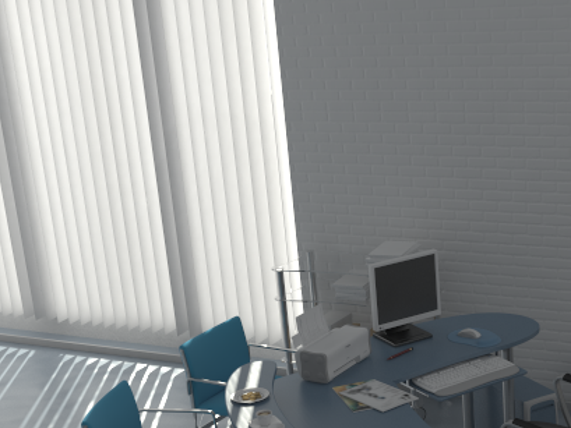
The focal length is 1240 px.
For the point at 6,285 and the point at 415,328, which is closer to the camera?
the point at 415,328

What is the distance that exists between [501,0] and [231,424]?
2676 mm

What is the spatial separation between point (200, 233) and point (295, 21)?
5.26 feet

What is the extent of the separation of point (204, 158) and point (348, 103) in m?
1.17

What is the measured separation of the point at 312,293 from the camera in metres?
7.05

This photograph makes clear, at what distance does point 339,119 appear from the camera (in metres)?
7.04

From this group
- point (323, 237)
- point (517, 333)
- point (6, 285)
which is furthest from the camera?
point (6, 285)

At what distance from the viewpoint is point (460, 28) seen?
21.5ft

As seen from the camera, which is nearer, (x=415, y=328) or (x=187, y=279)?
(x=415, y=328)

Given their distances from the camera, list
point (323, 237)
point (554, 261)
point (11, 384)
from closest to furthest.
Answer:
point (554, 261) → point (323, 237) → point (11, 384)

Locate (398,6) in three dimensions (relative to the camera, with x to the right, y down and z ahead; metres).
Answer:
(0.60, -1.09, 6.68)

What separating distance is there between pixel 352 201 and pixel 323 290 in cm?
54

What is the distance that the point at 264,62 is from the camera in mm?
7357

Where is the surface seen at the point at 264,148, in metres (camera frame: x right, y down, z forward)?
(-0.12, -0.38, 7.40)

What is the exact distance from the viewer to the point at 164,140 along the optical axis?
25.9 ft

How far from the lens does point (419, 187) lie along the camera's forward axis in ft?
22.6

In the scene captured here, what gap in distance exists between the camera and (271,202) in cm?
749

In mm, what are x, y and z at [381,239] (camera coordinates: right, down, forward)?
(553, 145, 7098)

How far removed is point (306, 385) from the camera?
5481 mm

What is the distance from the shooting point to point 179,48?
765 cm

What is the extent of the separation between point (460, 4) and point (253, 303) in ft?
7.63

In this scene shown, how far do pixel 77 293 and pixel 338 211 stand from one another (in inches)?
86.5

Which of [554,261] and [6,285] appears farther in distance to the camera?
[6,285]
